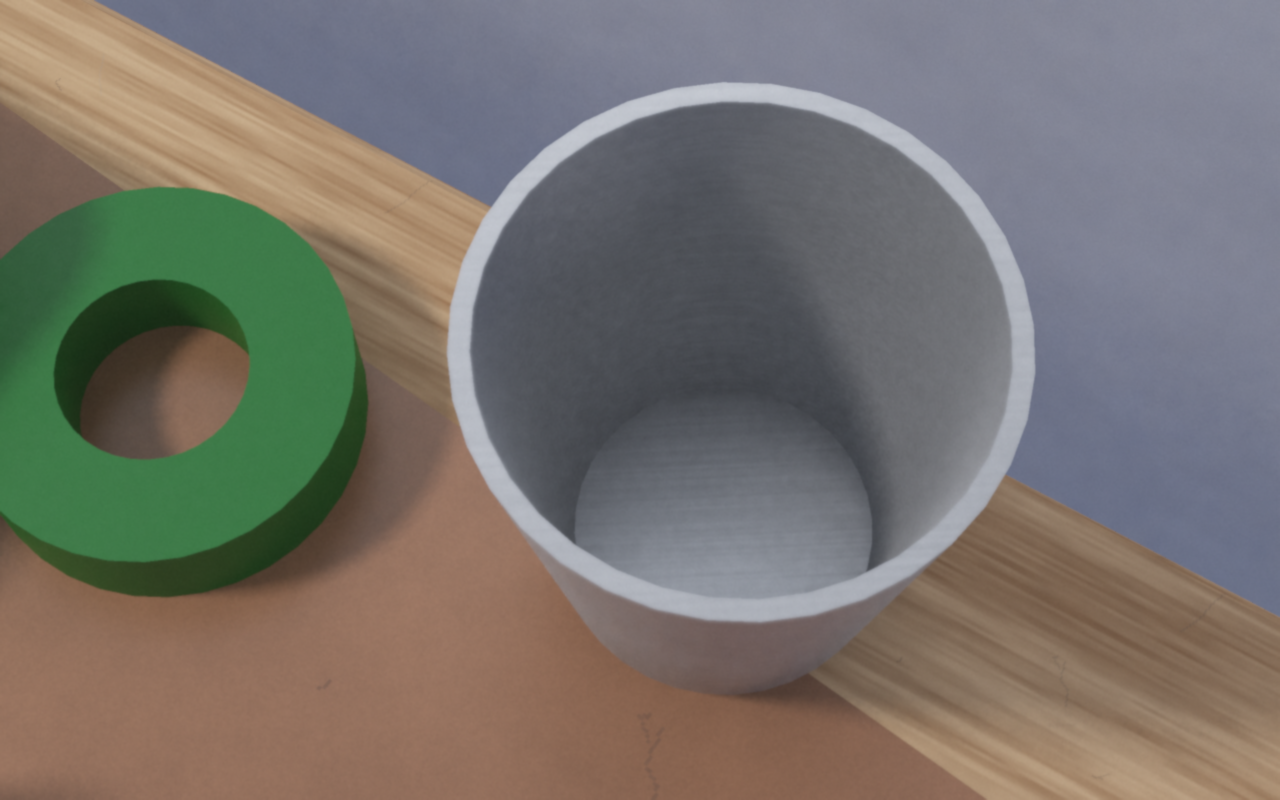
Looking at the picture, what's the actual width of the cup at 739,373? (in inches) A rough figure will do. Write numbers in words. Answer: Three inches.
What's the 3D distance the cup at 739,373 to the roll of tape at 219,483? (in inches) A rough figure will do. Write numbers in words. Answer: Three inches.
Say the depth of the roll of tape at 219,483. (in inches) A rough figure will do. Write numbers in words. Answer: Fourteen inches.
